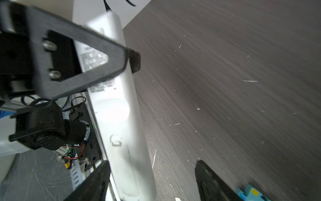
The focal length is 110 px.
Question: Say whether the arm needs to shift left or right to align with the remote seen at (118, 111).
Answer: left

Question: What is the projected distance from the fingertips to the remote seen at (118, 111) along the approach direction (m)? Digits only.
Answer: 0.028

